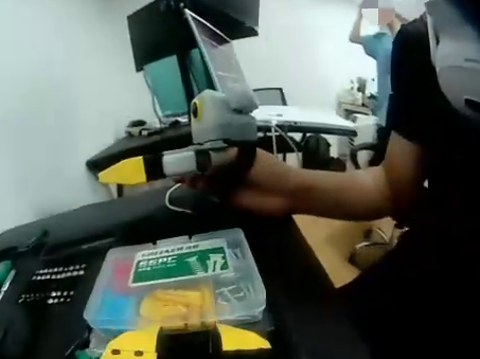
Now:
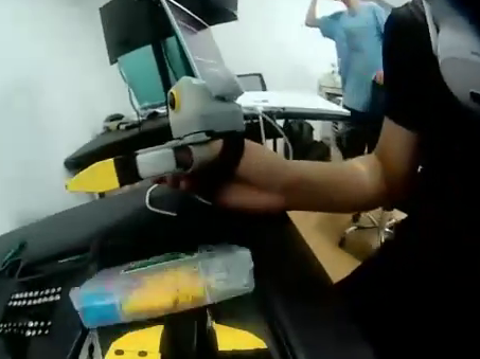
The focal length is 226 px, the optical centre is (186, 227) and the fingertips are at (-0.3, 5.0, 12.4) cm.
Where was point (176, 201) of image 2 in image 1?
[193, 201]
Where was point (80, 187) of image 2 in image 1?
[110, 179]
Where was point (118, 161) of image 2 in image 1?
[146, 159]
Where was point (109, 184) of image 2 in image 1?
[137, 178]
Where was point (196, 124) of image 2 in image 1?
[215, 132]
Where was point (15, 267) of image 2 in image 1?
[39, 248]
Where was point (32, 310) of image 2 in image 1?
[55, 283]
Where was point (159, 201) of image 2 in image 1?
[177, 200]
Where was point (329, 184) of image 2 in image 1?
[334, 192]
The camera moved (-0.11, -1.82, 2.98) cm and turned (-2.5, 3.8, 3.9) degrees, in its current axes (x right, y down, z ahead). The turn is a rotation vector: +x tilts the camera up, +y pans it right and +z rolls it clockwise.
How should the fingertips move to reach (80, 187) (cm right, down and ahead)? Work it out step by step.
Match in image 1: (110, 179)
Lens distortion: noticeable, but triangulation still works here
With the camera's turn undone = (110, 179) rotated by (2.5, -3.8, -3.9) degrees = (88, 173)
Parallax in y = 173 - 187 = -14 px
Pixels from centre = 173 - 227 = -54 px
Depth = (focal length · move down - pixels from centre · move ahead) / parallax = (226 · (-1.82) - (-54) · 2.98) / (-14) = (-411.32 - (-160.92)) / (-14) = -250.4 / (-14) = 17.9 cm
Right of the camera ≈ -9.3 cm
Down from the camera ≈ -3.5 cm
Offset = (right, down, depth) - fingertips = (-9.3, -3.5, 17.9) - (-0.3, 5.0, 12.4) = (-9.0, -8.5, 5.5) cm
Is that point where the fingertips would close? no
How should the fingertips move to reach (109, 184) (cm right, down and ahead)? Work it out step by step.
Match in image 1: (137, 178)
Lens distortion: small
With the camera's turn undone = (137, 178) rotated by (2.5, -3.8, -3.9) degrees = (117, 171)
Parallax in y = 171 - 184 = -13 px
Pixels from centre = 171 - 227 = -56 px
Depth = (focal length · move down - pixels from centre · move ahead) / parallax = (226 · (-1.82) - (-56) · 2.98) / (-13) = (-411.32 - (-166.88)) / (-13) = -244.44 / (-13) = 18.8 cm
Right of the camera ≈ -6.7 cm
Down from the camera ≈ -3.8 cm
Offset = (right, down, depth) - fingertips = (-6.7, -3.8, 18.8) - (-0.3, 5.0, 12.4) = (-6.4, -8.8, 6.4) cm
Is that point where the fingertips would close? no
